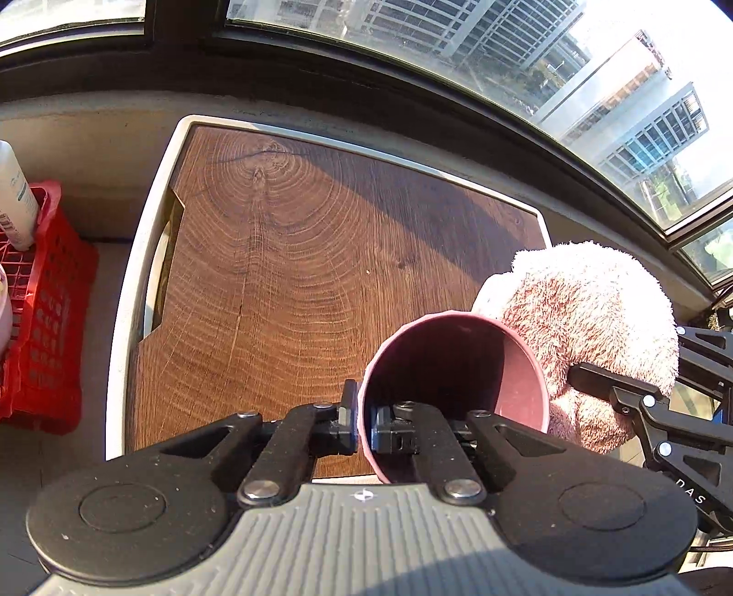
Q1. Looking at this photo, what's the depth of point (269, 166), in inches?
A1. Approximately 9.5 in.

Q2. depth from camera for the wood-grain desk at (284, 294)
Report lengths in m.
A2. It's about 0.212 m away.

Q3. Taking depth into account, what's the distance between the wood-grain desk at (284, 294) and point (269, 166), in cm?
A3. Estimated: 10.5 cm.

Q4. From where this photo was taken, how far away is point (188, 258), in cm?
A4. I'd say 19.3 cm.

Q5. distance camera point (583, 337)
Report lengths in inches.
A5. About 5.6 in.

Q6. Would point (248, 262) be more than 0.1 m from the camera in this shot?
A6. yes

